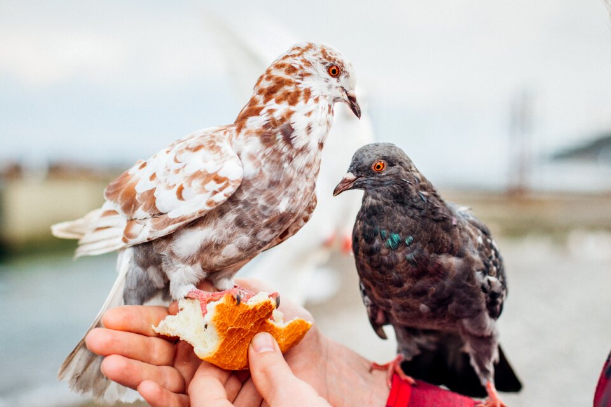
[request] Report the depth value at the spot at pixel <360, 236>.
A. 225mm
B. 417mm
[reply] B
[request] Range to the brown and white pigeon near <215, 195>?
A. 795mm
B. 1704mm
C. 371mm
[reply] C
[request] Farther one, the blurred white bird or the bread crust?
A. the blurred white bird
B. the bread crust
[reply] A
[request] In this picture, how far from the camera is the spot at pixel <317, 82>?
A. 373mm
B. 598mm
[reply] A
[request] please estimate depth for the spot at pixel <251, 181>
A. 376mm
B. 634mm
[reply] A
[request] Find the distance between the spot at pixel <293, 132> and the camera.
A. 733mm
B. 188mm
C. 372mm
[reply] C
